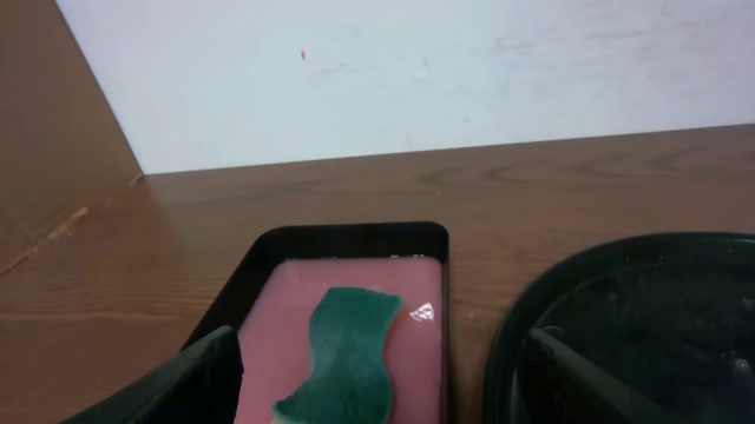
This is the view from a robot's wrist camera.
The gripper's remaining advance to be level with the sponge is 3.5 inches.
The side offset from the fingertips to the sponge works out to 0.8 inches left.
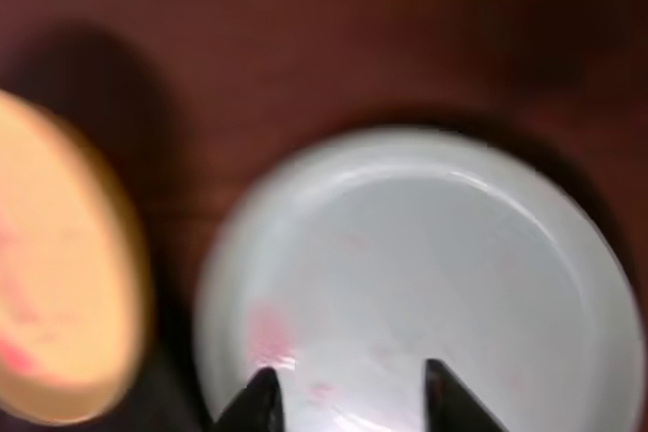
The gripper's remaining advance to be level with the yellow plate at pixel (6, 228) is 6.5 inches.
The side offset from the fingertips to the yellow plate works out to 7.1 inches left.
